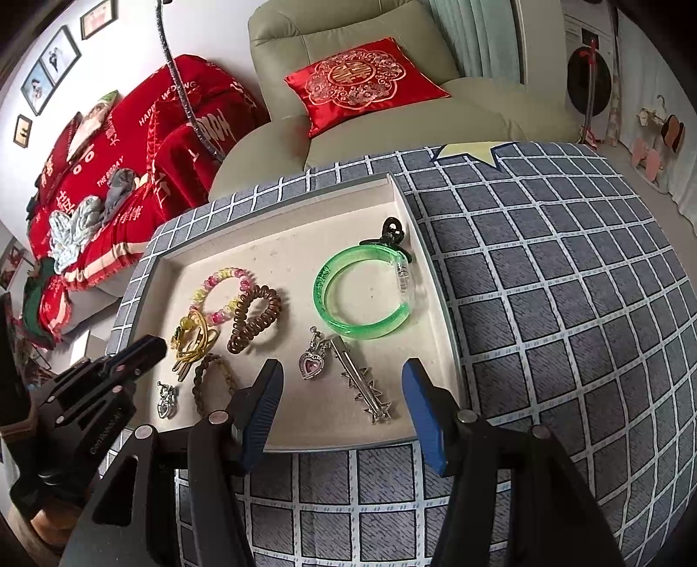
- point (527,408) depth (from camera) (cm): 12.6
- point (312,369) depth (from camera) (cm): 17.8
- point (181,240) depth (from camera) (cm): 34.8
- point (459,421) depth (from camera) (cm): 7.3
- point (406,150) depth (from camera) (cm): 29.4
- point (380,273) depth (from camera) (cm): 20.7
